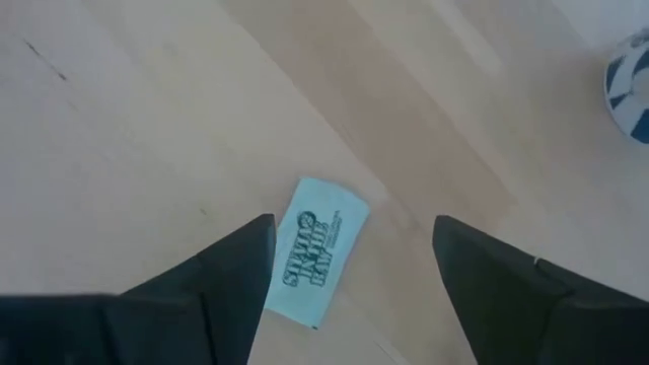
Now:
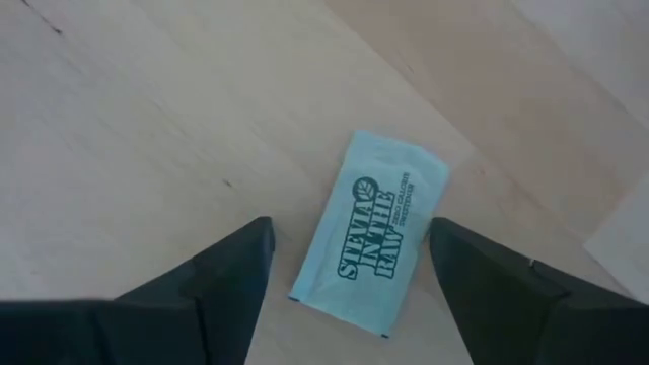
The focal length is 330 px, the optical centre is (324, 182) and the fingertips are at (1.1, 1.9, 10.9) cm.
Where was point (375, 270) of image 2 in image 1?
[310, 279]
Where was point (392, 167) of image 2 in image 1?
[328, 205]
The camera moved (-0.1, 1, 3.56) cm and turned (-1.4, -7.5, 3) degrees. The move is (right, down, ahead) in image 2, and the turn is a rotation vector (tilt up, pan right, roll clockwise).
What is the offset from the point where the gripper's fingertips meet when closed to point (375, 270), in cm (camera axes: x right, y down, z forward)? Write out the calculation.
Match in image 1: (310, 279)
Lens distortion: small
Without the rotation = (310, 279) rotated by (1.4, 7.5, -3) degrees = (358, 270)
Disparity in x = 358 - 375 = -17 px
Pixels from centre = 358 - 324 = 34 px
Depth = (focal length * move right - pixels from centre * move ahead) / disparity = (330 * (-0.1) - 34 * 3.56) / (-17) = (-33 - 121.04) / (-17) = -154.04 / (-17) = 9.1 cm
Right of the camera = (x - centre x) * depth / focal length = (375 - 324) * 9.1 / 330 = 1.4 cm
Down from the camera = (y - centre y) * depth / focal length = (270 - 182) * 9.1 / 330 = 2.4 cm
Offset = (right, down, depth) - fingertips = (1.4, 2.4, 9.1) - (1.1, 1.9, 10.9) = (0.3, 0.5, -1.8) cm
If I closed now, would that point be between the fingertips? yes
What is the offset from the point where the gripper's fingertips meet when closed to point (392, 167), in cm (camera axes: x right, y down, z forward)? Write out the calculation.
Match in image 1: (328, 205)
Lens distortion: small
Without the rotation = (328, 205) rotated by (1.4, 7.5, -3) degrees = (372, 196)
Disparity in y = 196 - 167 = 29 px
Pixels from centre = 196 - 182 = 14 px
Depth = (focal length * move down - pixels from centre * move ahead) / disparity = (330 * 1 - 14 * 3.56) / 29 = (330 - 49.84) / 29 = 280.16 / 29 = 9.7 cm
Right of the camera = (x - centre x) * depth / focal length = (392 - 324) * 9.7 / 330 = 2.0 cm
Down from the camera = (y - centre y) * depth / focal length = (167 - 182) * 9.7 / 330 = -0.4 cm
Offset = (right, down, depth) - fingertips = (2.0, -0.4, 9.7) - (1.1, 1.9, 10.9) = (0.9, -2.3, -1.2) cm
If I closed now, would that point be between the fingertips? no
